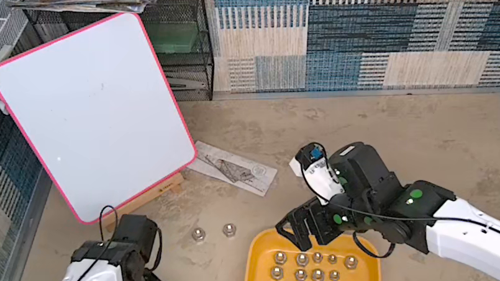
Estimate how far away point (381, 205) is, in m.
0.625
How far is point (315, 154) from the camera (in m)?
0.721
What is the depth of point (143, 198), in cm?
97.6
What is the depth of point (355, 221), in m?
0.676
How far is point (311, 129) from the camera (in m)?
1.167
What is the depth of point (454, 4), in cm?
107.4
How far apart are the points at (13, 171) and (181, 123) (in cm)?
38.5
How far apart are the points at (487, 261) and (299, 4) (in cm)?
72.6
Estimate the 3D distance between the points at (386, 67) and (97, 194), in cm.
75.8
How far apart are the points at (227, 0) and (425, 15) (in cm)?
46.4
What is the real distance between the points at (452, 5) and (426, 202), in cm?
65.6
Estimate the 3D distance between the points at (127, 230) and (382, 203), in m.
0.381
